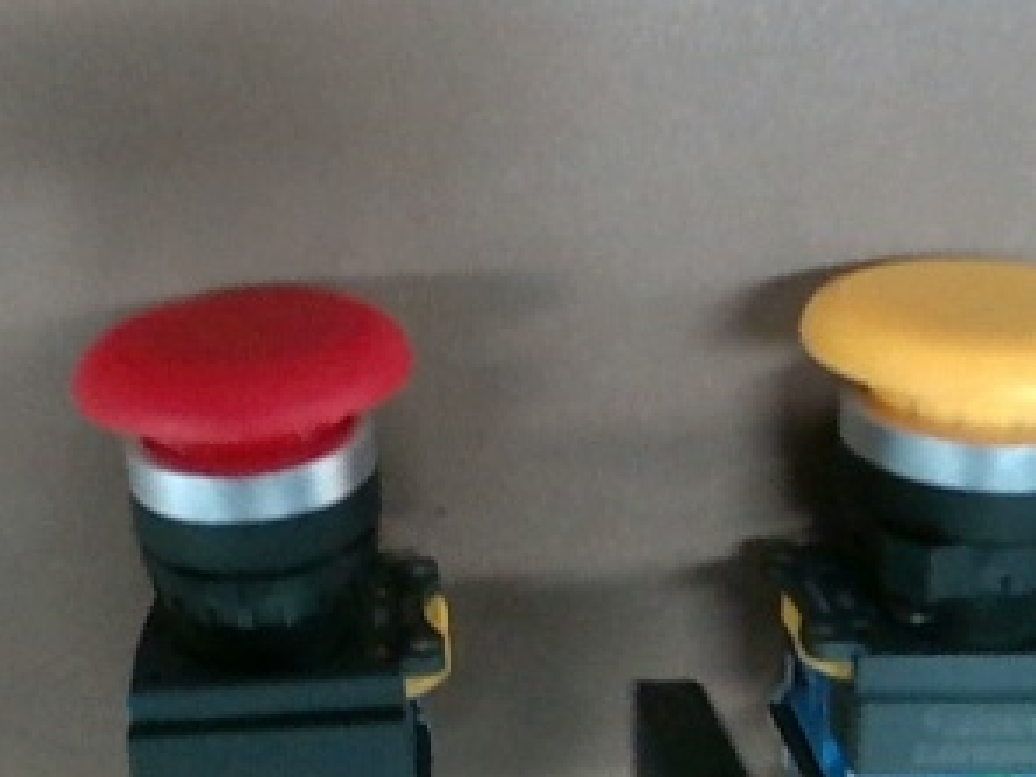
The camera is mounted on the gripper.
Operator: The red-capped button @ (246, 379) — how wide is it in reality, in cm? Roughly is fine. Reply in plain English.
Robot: Edge to edge, the red-capped button @ (246, 379) spans 4cm.
